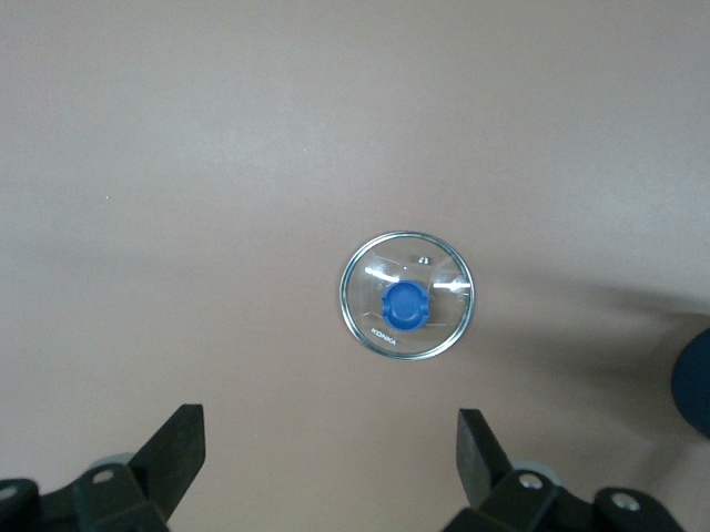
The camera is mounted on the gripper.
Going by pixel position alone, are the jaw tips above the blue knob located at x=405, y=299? No.
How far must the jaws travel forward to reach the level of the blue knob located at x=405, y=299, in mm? 351 mm from the fingertips.
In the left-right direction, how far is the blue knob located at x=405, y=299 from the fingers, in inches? It's 2.6 in right.
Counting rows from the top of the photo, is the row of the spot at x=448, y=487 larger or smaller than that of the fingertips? The row number is larger for the spot at x=448, y=487.
